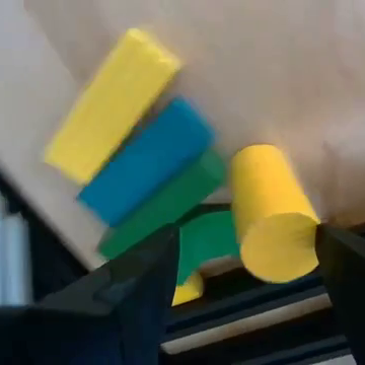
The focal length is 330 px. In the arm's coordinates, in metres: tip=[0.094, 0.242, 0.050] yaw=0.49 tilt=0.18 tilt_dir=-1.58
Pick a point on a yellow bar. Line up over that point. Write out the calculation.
Yellow bar: at (113, 104)
Spot straight below the gripper: (254, 237)
Offset right in the image: about -0.056 m
Offset up in the image: about 0.033 m
Image right, in the arm's axes = (cos(yaw), sin(yaw)) = (cos(0.49), sin(0.49)) = (0.882, 0.471)
Image up, in the arm's axes = (-sin(yaw), cos(yaw)) = (-0.471, 0.882)
Move = offset right * image right + offset up * image up = -0.056 * (0.882, 0.471) + 0.033 * (-0.471, 0.882) = (-0.065, 0.003) m
New position = tip + move = (0.094, 0.242) + (-0.065, 0.003) = (0.029, 0.245) m
Length of the move = sqrt((-0.065)^2 + 0.003^2) = 0.065 m
Lined up before moving (within 0.02 m)? 0.065 >= 0.02, so no
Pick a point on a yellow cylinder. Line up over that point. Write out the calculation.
Yellow cylinder: at (274, 214)
Spot straight below the gripper: (254, 237)
Offset right in the image: about 0.005 m
Offset up in the image: about 0.013 m
Image right, in the arm's axes = (cos(yaw), sin(yaw)) = (cos(0.49), sin(0.49)) = (0.882, 0.471)
Image up, in the arm's axes = (-sin(yaw), cos(yaw)) = (-0.471, 0.882)
Move = offset right * image right + offset up * image up = 0.005 * (0.882, 0.471) + 0.013 * (-0.471, 0.882) = (-0.002, 0.014) m
New position = tip + move = (0.094, 0.242) + (-0.002, 0.014) = (0.092, 0.256) m
Length of the move = sqrt((-0.002)^2 + 0.014^2) = 0.014 m
Lined up before moving (within 0.02 m)? 0.014 < 0.02, so yes
